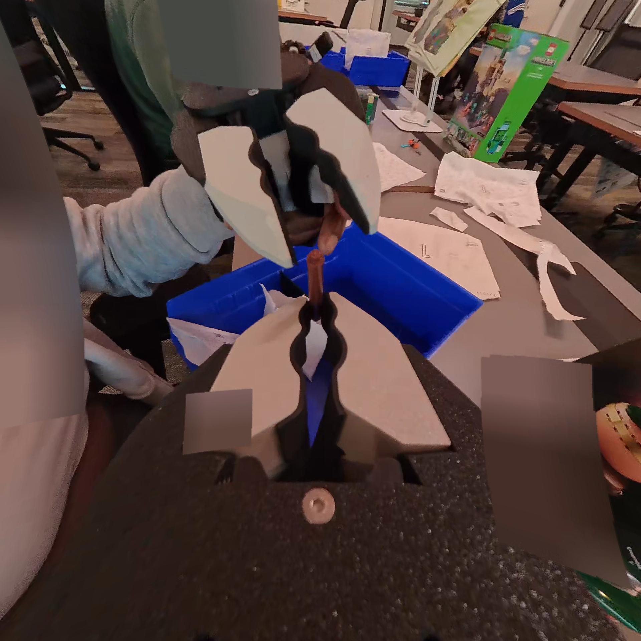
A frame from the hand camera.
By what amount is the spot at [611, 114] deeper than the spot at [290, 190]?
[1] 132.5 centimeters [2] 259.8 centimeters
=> 1
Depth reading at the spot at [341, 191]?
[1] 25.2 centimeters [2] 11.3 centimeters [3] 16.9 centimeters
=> 2
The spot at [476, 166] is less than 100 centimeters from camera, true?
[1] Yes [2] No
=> 1
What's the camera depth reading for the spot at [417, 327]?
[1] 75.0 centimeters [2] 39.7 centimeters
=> 2
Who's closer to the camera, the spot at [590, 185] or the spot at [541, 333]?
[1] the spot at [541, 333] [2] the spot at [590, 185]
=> 1
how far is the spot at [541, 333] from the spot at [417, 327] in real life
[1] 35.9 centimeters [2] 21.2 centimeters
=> 2
